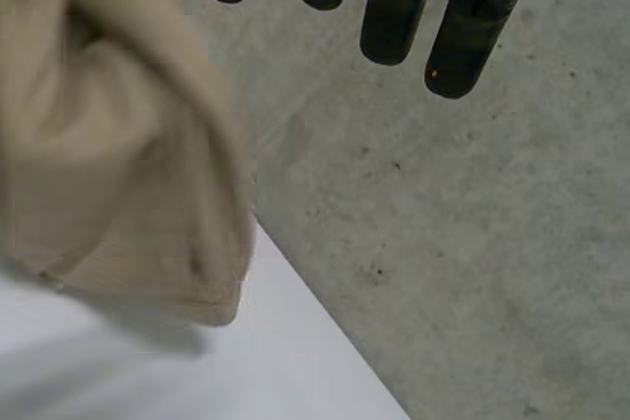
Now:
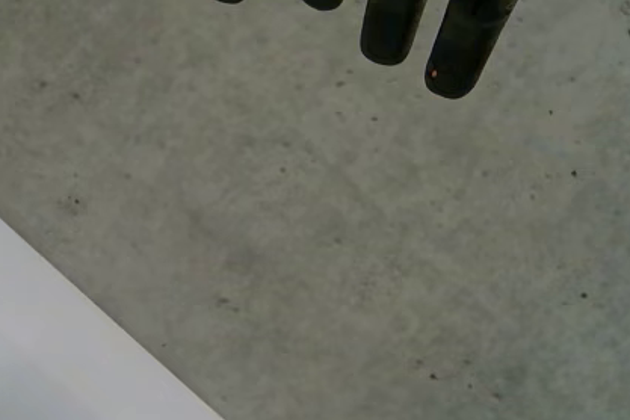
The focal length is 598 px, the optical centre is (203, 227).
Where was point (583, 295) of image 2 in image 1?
out of view
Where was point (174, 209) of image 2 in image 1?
[488, 297]
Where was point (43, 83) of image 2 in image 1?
[364, 150]
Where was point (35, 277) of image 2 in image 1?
[328, 341]
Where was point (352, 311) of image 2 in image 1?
out of view
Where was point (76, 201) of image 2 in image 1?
[379, 272]
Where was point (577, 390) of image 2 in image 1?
out of view
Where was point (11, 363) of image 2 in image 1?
out of view
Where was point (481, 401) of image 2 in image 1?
out of view
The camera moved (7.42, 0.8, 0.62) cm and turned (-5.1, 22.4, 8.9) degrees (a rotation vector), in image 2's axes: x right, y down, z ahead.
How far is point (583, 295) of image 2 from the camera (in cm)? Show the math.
Match in image 1: out of view, so can't triangulate
Depth by eye: about 63.2 cm
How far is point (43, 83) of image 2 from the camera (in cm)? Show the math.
Match in image 1: (364, 150)
Lens distortion: small
Corrected for the turn = (364, 150) rotated by (5.1, -22.4, -8.9) degrees = (110, 91)
Parallax in x = 110 - 43 = 67 px
Pixels from centre = 110 - 203 = -93 px
Depth = (focal length * move right - pixels from centre * move ahead) / parallax = (598 * 7.42 - (-93) * 0.62) / 67 = (4437.16 - (-57.66)) / 67 = 4494.82 / 67 = 67.1 cm
